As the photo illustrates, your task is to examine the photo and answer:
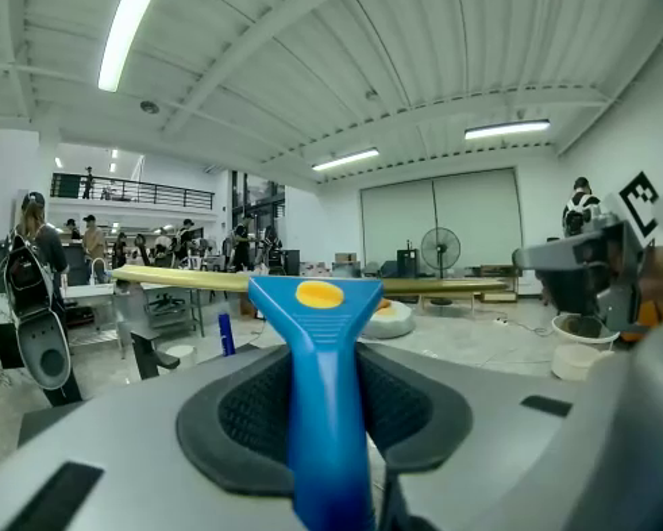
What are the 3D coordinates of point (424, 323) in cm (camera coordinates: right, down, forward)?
(132.8, 84.0, 274.7)

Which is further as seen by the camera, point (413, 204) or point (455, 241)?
point (413, 204)

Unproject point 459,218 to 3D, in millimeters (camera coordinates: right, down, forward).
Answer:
(2707, -953, 3826)

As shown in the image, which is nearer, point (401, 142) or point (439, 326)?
point (439, 326)

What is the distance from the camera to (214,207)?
6005 millimetres

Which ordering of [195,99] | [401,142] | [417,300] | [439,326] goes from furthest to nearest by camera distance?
[417,300], [401,142], [439,326], [195,99]

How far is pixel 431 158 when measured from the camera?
376.0cm

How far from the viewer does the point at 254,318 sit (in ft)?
10.592

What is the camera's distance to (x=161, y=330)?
2184 millimetres

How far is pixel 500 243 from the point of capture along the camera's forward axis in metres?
3.428

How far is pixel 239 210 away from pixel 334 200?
3.219 metres

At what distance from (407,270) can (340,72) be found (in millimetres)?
3316

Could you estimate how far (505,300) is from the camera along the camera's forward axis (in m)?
3.078

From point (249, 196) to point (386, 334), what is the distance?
19.501 feet

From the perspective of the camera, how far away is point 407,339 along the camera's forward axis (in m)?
2.317

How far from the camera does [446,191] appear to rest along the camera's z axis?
12.806ft

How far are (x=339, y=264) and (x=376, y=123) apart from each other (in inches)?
114.91

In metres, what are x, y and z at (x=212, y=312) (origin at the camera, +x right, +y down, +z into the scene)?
(-1.888, 0.786, 2.937)

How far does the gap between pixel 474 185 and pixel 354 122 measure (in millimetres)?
2942

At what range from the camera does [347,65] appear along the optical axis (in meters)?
1.416

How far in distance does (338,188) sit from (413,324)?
377.2cm

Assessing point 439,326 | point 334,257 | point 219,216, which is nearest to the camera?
point 439,326

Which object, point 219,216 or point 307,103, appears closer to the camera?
point 307,103
